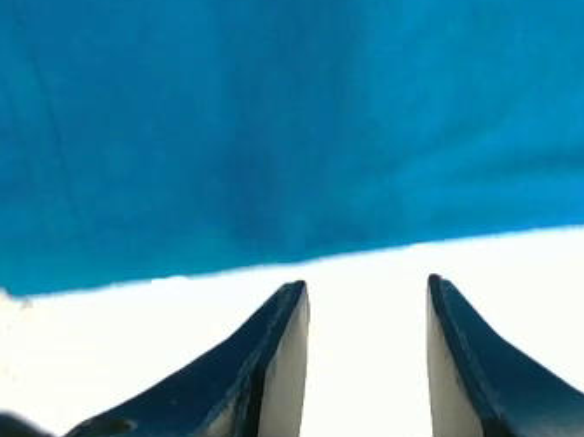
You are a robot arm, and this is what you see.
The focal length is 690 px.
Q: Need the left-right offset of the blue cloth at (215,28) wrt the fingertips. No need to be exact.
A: About 3 centimeters left, I think.
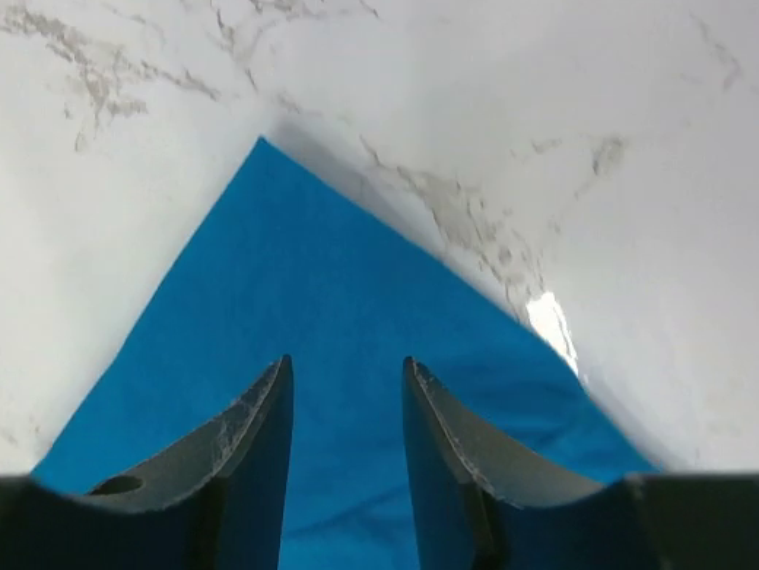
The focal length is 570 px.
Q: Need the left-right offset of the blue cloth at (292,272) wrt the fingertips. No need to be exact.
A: About 2 centimeters left, I think.
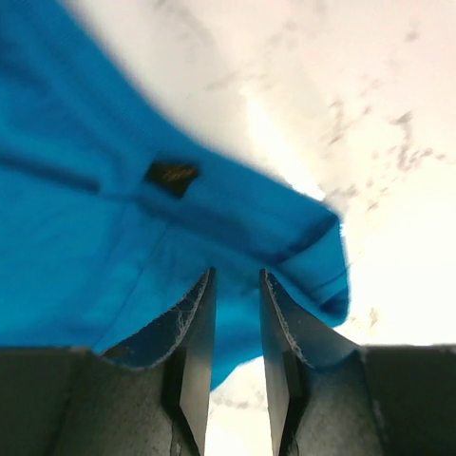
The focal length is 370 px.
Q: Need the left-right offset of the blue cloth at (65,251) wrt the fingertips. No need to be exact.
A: About 7 centimeters left, I think.
